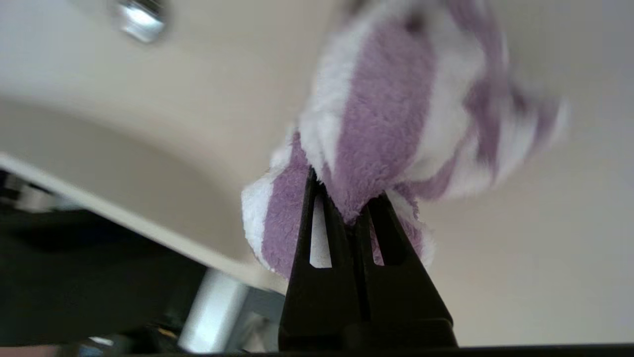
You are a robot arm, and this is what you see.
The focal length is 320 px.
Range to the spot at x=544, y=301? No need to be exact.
26 cm
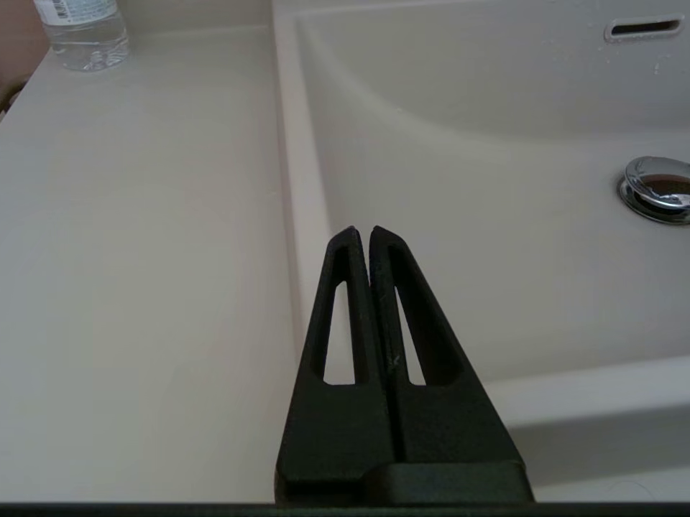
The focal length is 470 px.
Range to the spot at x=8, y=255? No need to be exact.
28 cm
